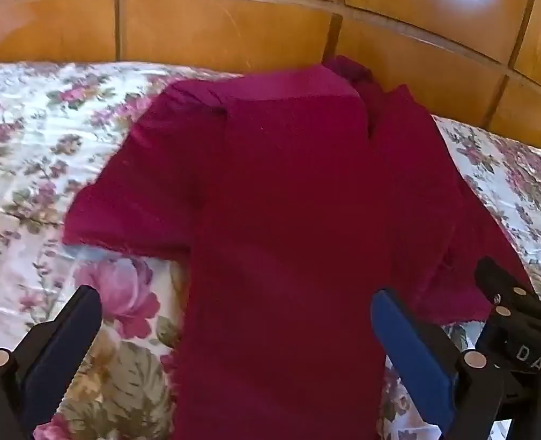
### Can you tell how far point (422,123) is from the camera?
Looks like 34.8 centimeters.

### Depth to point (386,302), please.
Approximately 10.1 centimeters.

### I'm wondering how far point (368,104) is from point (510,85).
I get 39.4 centimeters.

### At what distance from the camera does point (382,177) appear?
It's 26.9 centimeters away.

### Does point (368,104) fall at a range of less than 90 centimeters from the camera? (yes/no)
yes

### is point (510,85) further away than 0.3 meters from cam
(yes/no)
yes

